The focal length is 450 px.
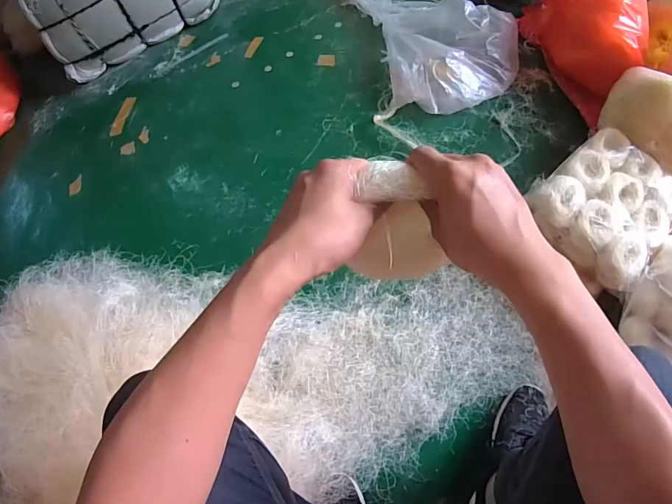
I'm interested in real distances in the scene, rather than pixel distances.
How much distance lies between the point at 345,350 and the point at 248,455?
1.606ft

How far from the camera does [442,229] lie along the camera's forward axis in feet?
1.090

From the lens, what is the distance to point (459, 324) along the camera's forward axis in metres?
0.843

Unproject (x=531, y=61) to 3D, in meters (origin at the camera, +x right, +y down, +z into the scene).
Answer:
(0.544, -0.558, 1.125)

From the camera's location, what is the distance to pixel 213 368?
11.19 inches

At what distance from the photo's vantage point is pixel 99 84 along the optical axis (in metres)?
1.275

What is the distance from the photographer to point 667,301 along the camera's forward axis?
671 millimetres

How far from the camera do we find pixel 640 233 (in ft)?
2.345

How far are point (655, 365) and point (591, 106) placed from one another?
88.4 cm

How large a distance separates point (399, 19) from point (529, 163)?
563 millimetres

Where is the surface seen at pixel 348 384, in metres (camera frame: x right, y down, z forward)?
(0.022, 0.243, 0.805)

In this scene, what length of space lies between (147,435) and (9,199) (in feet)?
4.328

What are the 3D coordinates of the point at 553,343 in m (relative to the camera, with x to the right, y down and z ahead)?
(0.152, 0.063, 0.286)

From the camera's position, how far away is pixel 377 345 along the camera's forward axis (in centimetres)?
84.4

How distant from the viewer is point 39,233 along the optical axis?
1.093 metres

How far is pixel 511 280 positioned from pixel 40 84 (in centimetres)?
172.7

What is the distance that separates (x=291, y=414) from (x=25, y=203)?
1056mm

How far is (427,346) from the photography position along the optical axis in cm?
82.5
